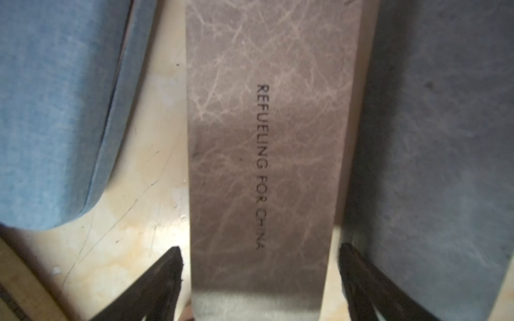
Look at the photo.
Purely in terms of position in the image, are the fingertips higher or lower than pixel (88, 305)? higher
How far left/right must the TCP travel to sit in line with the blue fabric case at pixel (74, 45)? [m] left 0.072 m
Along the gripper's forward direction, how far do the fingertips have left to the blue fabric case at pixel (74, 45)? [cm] 1.8 cm
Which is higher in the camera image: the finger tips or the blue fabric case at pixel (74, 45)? the blue fabric case at pixel (74, 45)
